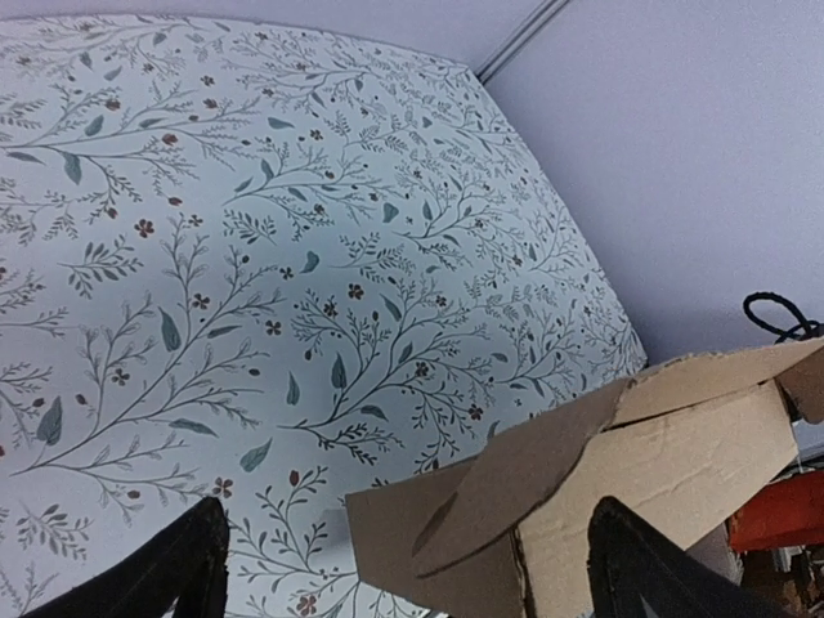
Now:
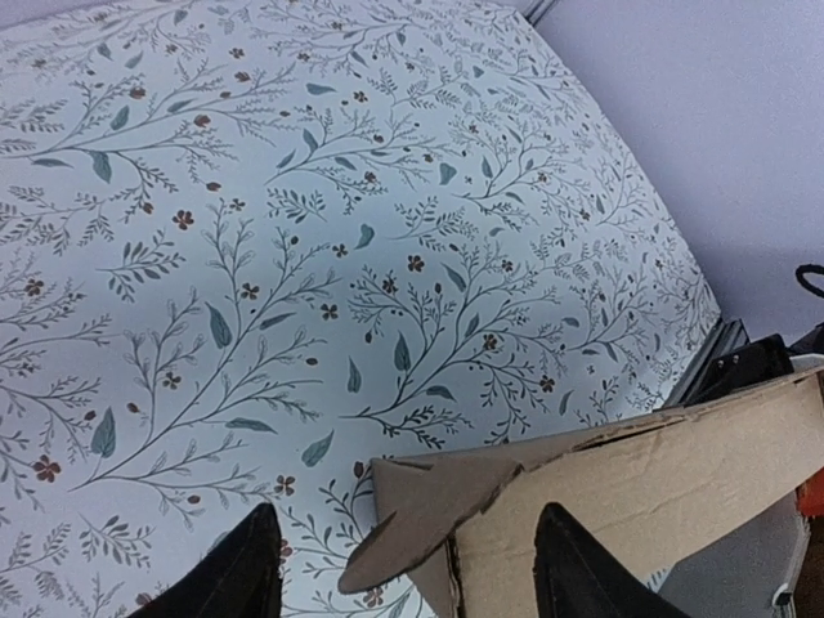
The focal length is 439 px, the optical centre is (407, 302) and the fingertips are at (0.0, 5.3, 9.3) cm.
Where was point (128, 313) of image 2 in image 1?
[84, 308]
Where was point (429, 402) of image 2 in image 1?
[363, 420]
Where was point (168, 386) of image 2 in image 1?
[116, 382]
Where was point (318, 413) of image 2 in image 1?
[258, 421]
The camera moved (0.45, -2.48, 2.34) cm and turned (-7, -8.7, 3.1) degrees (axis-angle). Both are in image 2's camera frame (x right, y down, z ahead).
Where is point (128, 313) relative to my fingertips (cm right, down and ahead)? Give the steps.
Same point in image 1: (84, 308)
Lens distortion: too large to triangulate
Depth by eye: about 26.4 cm
Right of the camera: about -19.5 cm
Down from the camera: about 0.8 cm
Offset = (right, down, depth) - fingertips = (-19.5, 0.8, 26.4) - (0.0, 5.3, 9.3) = (-19.5, -4.5, 17.1) cm
Between the fingers? no
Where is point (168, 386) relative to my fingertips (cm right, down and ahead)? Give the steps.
Same point in image 1: (116, 382)
Lens distortion: too large to triangulate
Depth by eye: about 26.0 cm
Right of the camera: about -16.0 cm
Down from the camera: about 5.6 cm
Offset = (right, down, depth) - fingertips = (-16.0, 5.6, 26.0) - (0.0, 5.3, 9.3) = (-16.0, 0.3, 16.7) cm
Between the fingers? no
